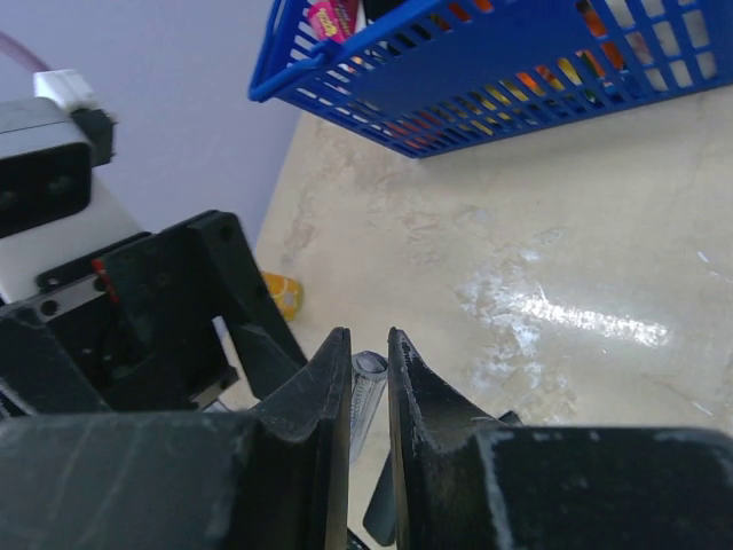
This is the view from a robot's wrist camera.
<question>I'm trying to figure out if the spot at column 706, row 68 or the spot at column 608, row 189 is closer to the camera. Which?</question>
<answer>spot at column 706, row 68</answer>
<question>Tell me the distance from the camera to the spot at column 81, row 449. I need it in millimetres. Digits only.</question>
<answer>33</answer>
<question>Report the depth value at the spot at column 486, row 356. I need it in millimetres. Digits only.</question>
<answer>400</answer>
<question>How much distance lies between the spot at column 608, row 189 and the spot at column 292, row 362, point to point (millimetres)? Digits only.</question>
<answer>295</answer>
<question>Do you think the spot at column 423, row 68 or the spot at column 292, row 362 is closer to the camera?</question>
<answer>spot at column 292, row 362</answer>
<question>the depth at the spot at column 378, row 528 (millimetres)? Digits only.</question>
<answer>419</answer>
